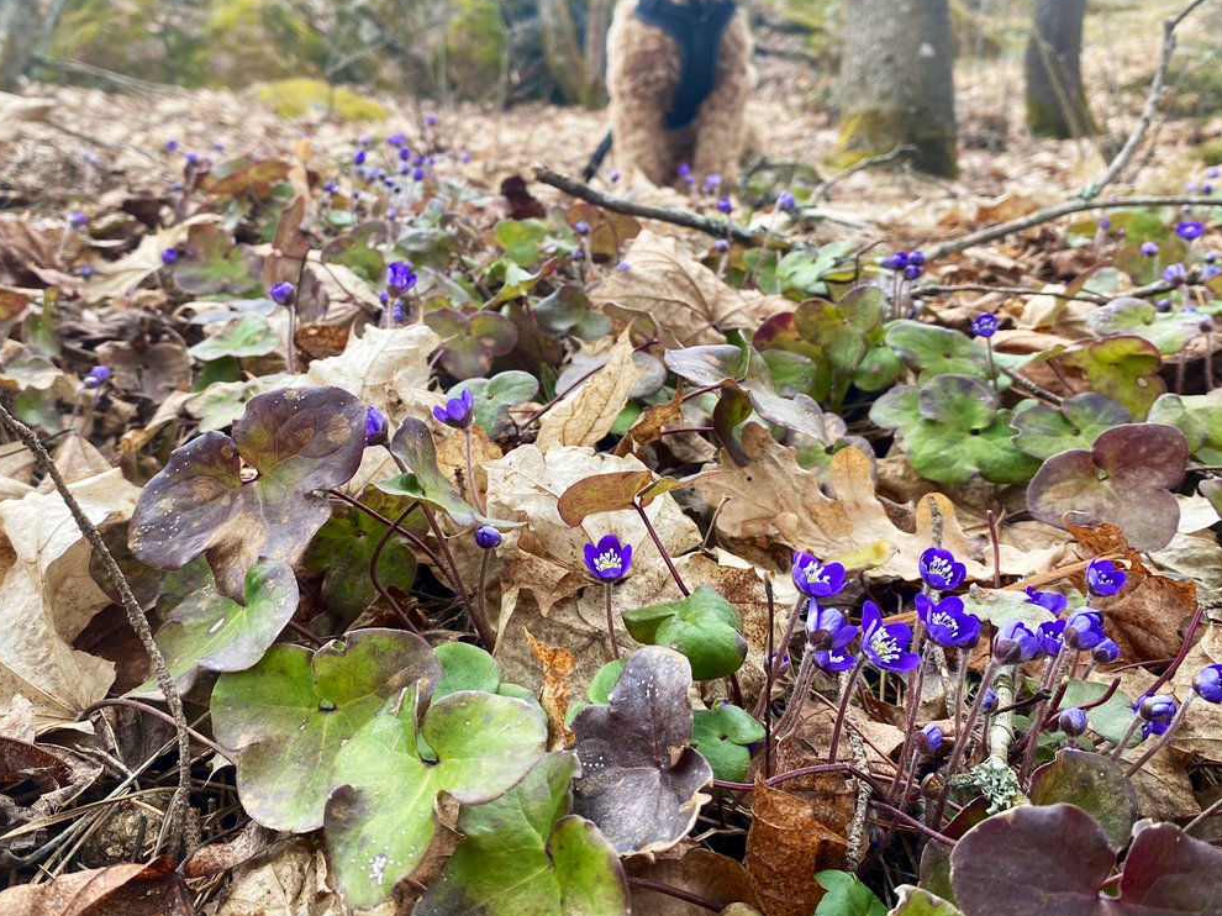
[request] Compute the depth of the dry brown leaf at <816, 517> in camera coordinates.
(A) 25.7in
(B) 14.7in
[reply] B
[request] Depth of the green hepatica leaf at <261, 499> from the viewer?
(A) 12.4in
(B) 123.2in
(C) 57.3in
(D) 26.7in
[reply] A
